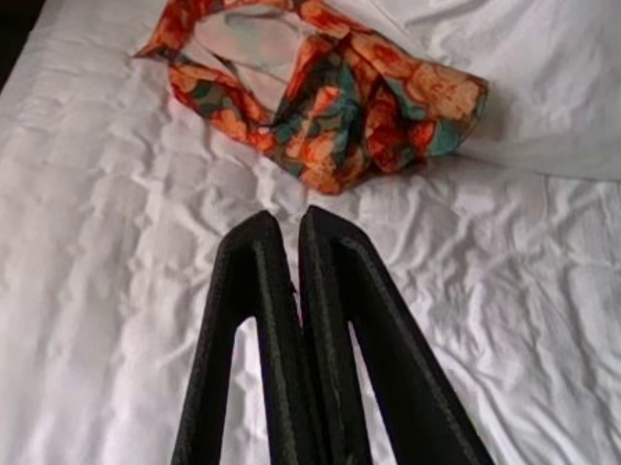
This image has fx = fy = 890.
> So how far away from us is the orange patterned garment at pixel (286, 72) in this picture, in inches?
43.9 in.
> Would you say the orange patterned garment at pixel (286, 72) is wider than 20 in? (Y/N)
N.
